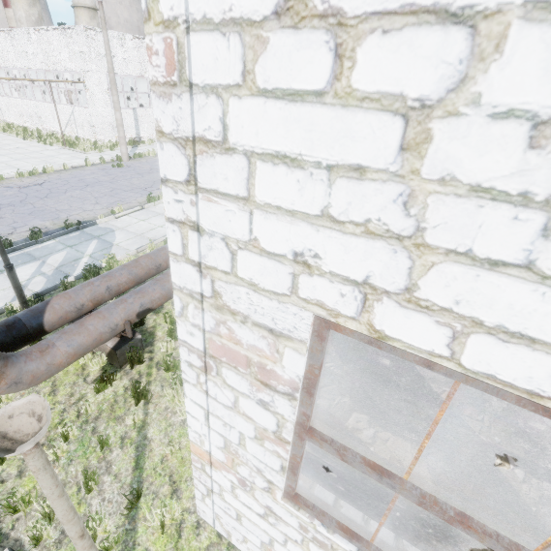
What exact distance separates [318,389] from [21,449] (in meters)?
1.71

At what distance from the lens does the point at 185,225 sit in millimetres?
1941

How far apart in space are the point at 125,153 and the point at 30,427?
22572mm

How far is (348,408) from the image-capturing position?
4.92m

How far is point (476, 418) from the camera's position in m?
5.37

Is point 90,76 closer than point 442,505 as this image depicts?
No

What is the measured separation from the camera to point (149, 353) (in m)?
6.47

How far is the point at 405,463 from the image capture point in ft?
13.4

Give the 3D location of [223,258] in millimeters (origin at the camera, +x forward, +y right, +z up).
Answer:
(1901, -326, 110)

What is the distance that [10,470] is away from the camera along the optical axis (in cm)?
441

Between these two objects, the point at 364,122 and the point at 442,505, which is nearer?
the point at 364,122

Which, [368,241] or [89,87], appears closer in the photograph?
[368,241]

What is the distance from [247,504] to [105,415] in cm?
328

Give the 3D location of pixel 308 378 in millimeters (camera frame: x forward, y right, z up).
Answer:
(2043, 210, -664)

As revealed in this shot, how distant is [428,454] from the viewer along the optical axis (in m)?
4.13

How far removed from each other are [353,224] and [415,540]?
4298mm

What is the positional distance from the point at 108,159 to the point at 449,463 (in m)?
23.5

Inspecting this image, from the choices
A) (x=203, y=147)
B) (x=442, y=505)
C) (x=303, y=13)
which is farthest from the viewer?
(x=442, y=505)

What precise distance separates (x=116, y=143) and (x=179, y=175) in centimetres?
2871

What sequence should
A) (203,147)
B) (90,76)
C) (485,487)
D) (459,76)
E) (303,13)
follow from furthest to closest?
1. (90,76)
2. (485,487)
3. (203,147)
4. (303,13)
5. (459,76)

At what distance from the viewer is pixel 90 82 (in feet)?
73.6

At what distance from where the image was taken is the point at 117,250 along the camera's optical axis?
10.1m

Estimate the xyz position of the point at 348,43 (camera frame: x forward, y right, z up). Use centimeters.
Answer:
(111, 26, 85)
